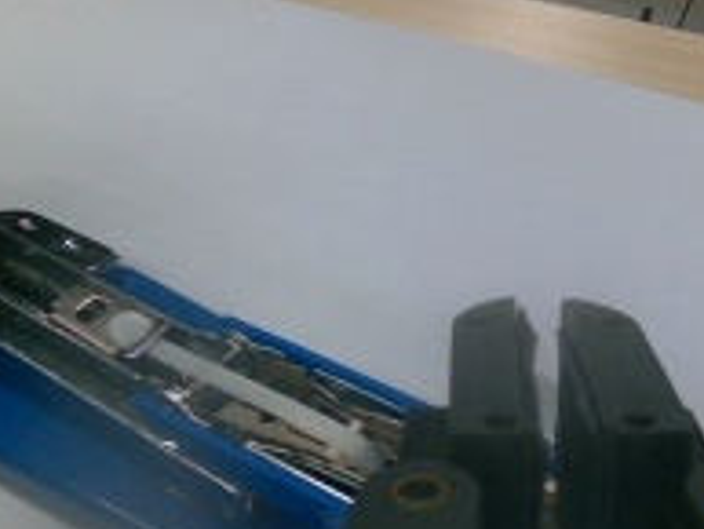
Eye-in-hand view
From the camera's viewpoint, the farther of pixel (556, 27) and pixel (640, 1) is pixel (640, 1).
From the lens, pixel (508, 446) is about 7.3 cm away.
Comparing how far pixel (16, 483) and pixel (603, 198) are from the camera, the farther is pixel (603, 198).
